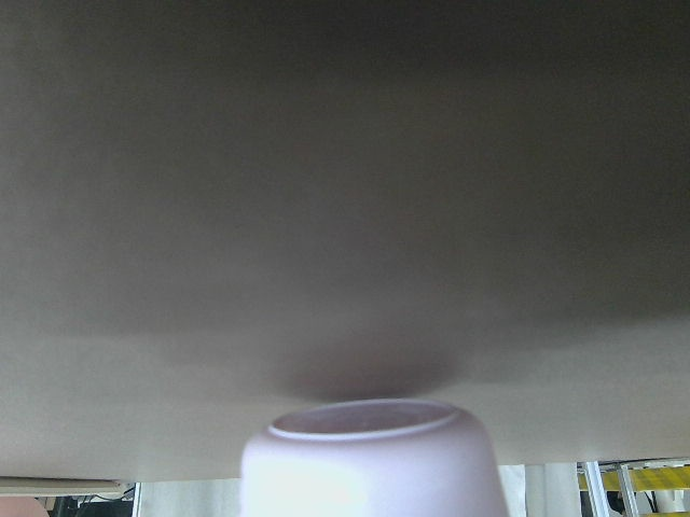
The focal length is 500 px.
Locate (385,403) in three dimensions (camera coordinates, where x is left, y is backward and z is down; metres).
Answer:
(-0.010, -0.127, 0.036)

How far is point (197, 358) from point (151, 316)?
0.90 inches

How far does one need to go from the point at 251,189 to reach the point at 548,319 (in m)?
0.053

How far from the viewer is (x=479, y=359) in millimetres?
96

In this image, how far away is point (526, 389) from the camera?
0.129 m

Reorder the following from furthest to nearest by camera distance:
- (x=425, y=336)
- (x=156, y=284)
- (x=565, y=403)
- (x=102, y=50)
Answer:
(x=565, y=403), (x=425, y=336), (x=156, y=284), (x=102, y=50)

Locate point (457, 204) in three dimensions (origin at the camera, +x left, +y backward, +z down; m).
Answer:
(-0.009, -0.042, -0.005)

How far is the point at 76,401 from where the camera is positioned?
4.68 inches

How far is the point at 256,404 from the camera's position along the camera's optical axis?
132mm

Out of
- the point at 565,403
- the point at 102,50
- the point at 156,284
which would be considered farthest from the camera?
the point at 565,403

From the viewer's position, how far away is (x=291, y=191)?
4.0 cm

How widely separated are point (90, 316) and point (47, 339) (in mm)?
14

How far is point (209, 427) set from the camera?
0.173 m

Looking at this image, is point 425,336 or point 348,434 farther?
point 348,434

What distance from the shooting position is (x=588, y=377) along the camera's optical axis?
0.389ft

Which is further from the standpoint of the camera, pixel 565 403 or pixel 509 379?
pixel 565 403

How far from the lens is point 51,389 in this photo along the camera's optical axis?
10.4 centimetres

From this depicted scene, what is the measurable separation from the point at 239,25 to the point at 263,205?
0.66 inches

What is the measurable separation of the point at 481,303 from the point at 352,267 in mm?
21

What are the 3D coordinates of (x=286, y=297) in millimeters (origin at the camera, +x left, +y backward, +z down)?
(7, -61, 4)

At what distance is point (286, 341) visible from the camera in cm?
7.9

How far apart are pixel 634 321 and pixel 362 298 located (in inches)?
1.78

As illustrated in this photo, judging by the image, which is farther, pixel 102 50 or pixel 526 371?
pixel 526 371
